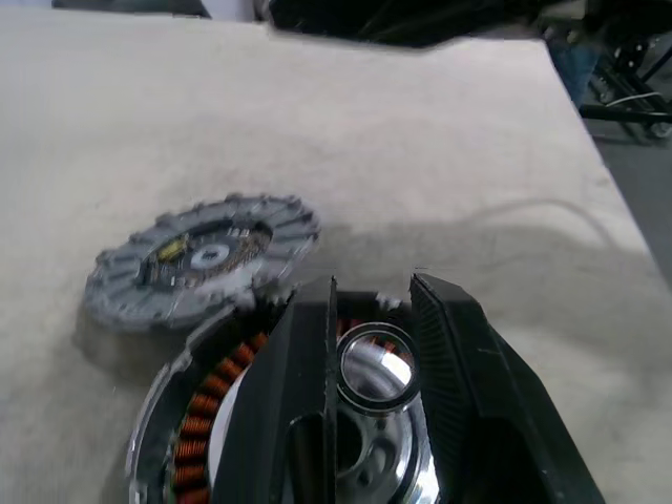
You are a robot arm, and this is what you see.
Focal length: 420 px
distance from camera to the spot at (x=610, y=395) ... 0.138 meters
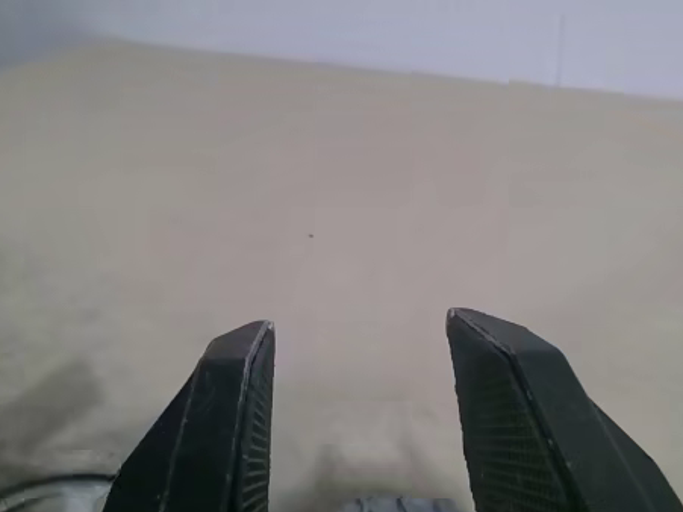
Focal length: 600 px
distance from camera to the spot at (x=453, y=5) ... 0.687 meters
